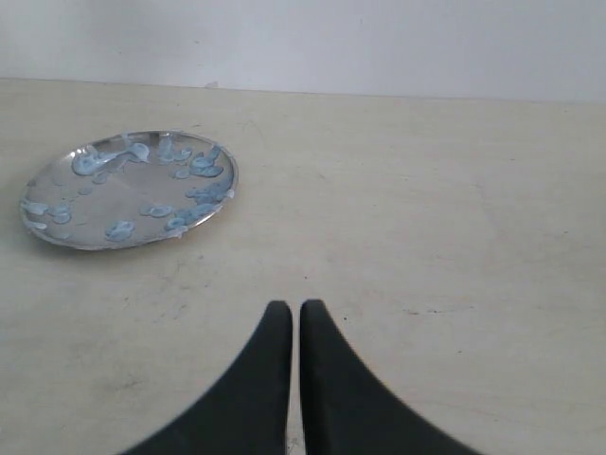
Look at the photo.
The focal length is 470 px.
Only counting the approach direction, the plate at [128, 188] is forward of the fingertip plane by 34.8 centimetres.
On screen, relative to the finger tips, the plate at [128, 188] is higher.
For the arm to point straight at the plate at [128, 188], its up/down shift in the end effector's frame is 7.4 centimetres down.
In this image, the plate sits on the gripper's left.
